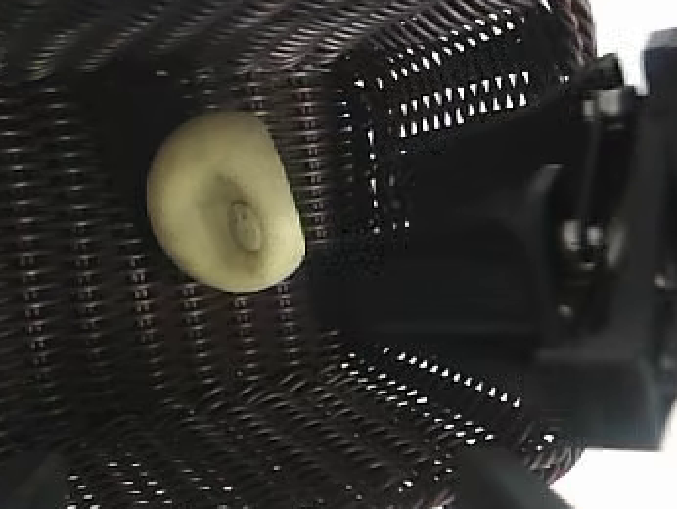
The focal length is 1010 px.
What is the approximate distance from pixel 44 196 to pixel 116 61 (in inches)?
2.05

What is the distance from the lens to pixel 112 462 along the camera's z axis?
1.071ft

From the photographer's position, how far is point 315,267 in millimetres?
410

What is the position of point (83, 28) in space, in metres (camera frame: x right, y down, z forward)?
(-0.075, -0.067, 0.297)

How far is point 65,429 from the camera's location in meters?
0.341

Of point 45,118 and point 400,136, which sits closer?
point 45,118

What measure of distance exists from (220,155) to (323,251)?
0.081 metres

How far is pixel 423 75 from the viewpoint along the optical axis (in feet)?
1.300

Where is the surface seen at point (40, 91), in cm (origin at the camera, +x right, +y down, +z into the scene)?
(-10.0, -5.5, 33.3)

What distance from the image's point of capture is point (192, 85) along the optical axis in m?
0.368

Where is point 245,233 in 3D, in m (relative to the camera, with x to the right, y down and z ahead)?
(-0.032, -0.007, 0.349)

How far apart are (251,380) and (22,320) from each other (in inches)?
3.83

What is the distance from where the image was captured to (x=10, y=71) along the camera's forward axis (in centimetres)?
32.4

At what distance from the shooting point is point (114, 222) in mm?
350

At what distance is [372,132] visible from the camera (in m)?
0.421

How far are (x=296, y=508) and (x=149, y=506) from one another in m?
0.046

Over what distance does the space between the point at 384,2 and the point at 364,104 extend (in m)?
0.093

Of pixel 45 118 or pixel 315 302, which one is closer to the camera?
pixel 45 118

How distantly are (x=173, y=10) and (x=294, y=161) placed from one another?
11.5 centimetres

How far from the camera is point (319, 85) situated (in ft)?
1.336
